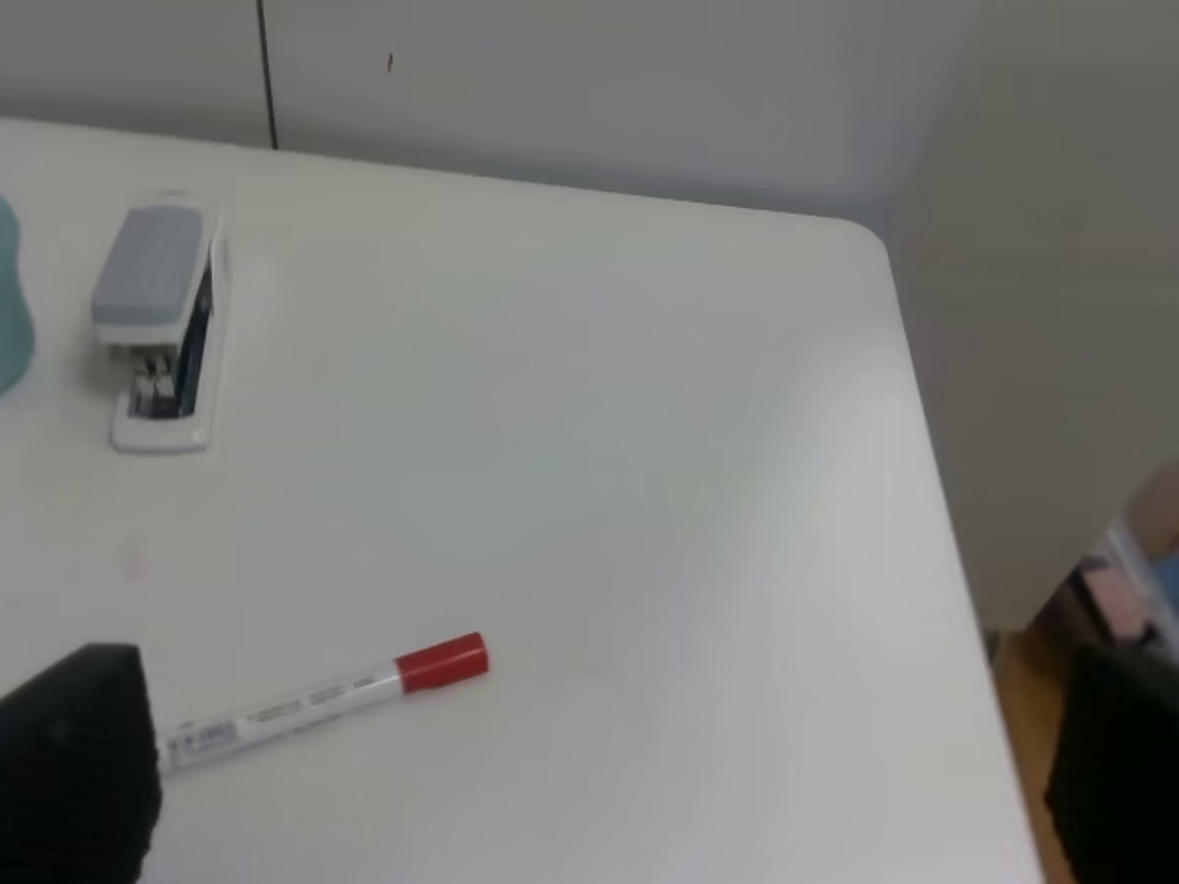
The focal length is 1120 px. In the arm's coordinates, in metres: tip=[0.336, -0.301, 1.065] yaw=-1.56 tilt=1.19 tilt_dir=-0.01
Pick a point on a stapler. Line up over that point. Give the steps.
Stapler: at (163, 323)
Spot straight below the gripper: below the picture
Gap right in the picture ~ -0.173 m
Gap up in the picture ~ 0.340 m
Picture right, in the arm's axes = (cos(yaw), sin(yaw)) = (cos(-1.56), sin(-1.56)) = (0.011, -1.000)
Picture up, in the arm's axes = (-sin(yaw), cos(yaw)) = (1.000, 0.011)
Move = gap right * picture right + gap up * picture up = -0.173 * (0.011, -1.000) + 0.340 * (1.000, 0.011) = (0.338, 0.177) m
Target = tip + move = (0.336, -0.301) + (0.338, 0.177) = (0.674, -0.124) m
Distance to move = sqrt(0.338**2 + 0.177**2) = 0.382 m
Lined up before moving (within 0.02 m)? 0.382 >= 0.02, so no
